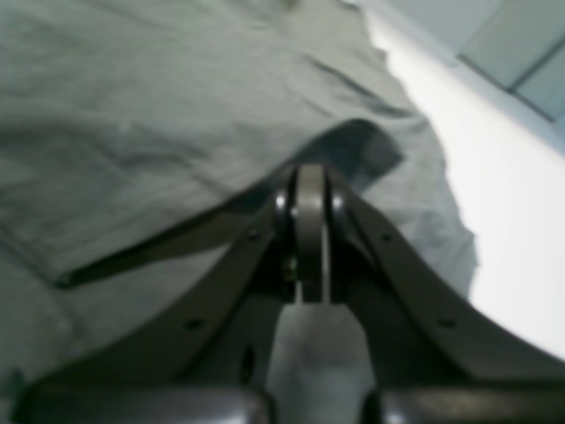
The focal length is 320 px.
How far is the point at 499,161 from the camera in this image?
12.89 inches

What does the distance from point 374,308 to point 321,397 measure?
81 millimetres

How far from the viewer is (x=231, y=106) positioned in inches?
8.10

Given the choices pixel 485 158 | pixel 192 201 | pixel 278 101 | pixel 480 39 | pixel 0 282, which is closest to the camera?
pixel 0 282

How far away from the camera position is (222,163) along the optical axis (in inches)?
7.09

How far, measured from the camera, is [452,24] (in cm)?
44.3

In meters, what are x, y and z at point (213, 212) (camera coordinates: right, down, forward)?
(-0.033, 0.000, 0.162)

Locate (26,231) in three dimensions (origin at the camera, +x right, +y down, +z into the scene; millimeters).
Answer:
(-93, 7, 128)

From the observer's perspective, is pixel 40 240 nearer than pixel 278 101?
Yes

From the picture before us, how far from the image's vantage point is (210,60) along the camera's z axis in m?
0.22

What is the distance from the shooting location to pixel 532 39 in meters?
0.42

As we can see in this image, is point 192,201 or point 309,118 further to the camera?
point 309,118

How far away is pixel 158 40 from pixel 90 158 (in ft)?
0.34

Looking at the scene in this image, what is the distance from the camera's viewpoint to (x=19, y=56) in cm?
16.7

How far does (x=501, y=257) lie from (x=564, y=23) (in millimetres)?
388

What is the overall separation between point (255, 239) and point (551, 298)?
27.7 cm

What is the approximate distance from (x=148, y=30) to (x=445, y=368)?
24.1 cm

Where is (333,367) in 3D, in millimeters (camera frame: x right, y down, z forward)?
(24, 70, 144)

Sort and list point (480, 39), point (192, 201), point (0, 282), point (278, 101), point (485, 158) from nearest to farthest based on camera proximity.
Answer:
1. point (0, 282)
2. point (192, 201)
3. point (278, 101)
4. point (485, 158)
5. point (480, 39)

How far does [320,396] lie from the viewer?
13.5 cm

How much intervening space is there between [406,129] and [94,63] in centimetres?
22.9

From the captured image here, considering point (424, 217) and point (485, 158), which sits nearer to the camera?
point (424, 217)

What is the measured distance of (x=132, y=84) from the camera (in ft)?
0.61
